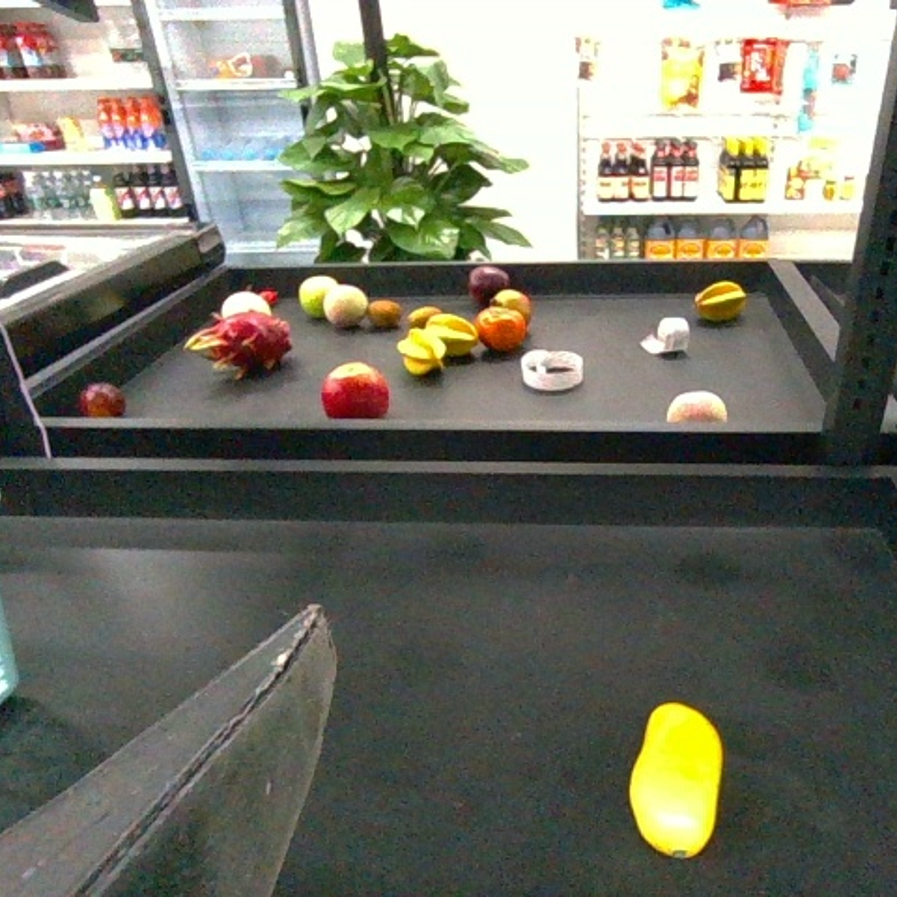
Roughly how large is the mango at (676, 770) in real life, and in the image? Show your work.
Real size: about 10.7 cm
Edge pixels: (667, 855), (684, 705)
Size in pixels = sqrt((684 - 667)^2 + (855 - 705)^2) = 151 px
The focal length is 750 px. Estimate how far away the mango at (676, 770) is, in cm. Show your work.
Distance from the camera = focal length * real size / size in pixels = 750 * 10.7 / 151 = 53.1 cm
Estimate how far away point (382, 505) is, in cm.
85.7
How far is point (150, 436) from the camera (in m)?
0.932
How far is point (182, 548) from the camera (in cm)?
82.4
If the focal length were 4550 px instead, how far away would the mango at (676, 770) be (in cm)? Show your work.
Distance from the camera = focal length * real size / size in pixels = 4550 * 10.7 / 151 = 322.4 cm
